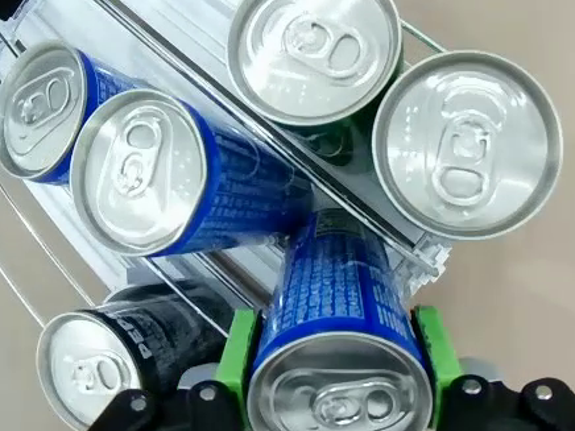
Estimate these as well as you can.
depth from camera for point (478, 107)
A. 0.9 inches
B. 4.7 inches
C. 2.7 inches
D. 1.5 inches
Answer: B. 4.7 inches
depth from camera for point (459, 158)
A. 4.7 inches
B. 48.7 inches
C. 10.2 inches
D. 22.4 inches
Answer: A. 4.7 inches
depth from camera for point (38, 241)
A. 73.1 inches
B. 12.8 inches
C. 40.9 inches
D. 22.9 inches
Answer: B. 12.8 inches
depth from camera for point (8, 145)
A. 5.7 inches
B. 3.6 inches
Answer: A. 5.7 inches
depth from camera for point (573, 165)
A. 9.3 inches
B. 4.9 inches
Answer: A. 9.3 inches
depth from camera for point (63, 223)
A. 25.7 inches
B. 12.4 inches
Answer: B. 12.4 inches
